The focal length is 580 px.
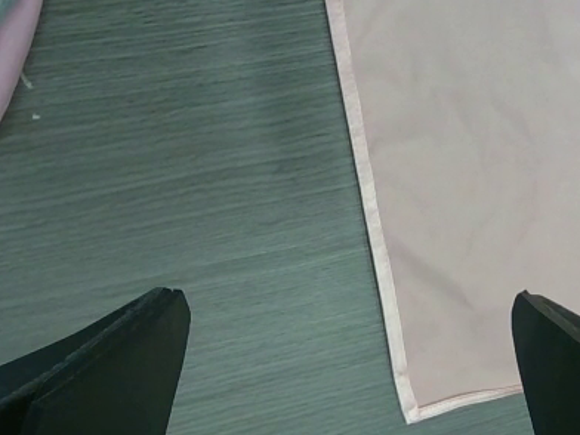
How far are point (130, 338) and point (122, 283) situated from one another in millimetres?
190

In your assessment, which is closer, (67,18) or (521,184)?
(67,18)

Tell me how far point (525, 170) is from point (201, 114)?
17.5 cm

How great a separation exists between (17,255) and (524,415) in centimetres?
29.3

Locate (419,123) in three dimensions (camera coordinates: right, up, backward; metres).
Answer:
(0.068, 0.049, -0.298)

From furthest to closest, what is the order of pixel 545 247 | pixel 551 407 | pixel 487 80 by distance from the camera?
pixel 545 247 → pixel 487 80 → pixel 551 407

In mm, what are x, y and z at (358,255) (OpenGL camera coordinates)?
(37, -20, -308)

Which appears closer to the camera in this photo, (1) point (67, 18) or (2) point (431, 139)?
(1) point (67, 18)

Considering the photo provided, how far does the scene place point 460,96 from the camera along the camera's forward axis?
29.8 cm

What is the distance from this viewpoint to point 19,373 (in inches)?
3.71

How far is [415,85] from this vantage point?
0.966ft

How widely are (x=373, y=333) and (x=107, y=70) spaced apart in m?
0.188

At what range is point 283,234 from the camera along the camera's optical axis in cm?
30.1

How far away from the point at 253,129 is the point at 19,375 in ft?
0.689

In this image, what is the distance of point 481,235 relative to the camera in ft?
1.026

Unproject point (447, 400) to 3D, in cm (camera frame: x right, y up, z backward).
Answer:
(9.2, -10.7, -32.8)

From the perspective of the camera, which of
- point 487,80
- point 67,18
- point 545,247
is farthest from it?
point 545,247

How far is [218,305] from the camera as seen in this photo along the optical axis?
30.4 cm

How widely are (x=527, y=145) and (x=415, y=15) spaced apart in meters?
0.093

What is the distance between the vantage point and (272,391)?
1.037 feet

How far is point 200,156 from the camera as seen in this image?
11.44 inches

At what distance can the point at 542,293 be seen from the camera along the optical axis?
1.060ft

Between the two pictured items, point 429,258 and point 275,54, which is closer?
point 275,54
